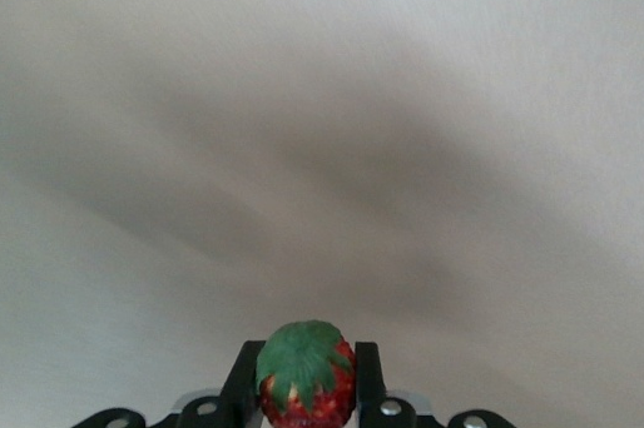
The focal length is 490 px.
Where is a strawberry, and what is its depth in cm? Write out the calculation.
Location: (305, 383)
Opposite edges: (256, 379), (355, 379)
Span in pixels = 355 - 256 = 99 px
Physical span ~ 2.7 cm
Depth = focal length * physical span / span in pixels = 490 * 2.7 / 99 = 13.4 cm
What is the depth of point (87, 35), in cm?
18.1
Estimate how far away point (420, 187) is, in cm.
19.2
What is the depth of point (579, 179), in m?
0.187
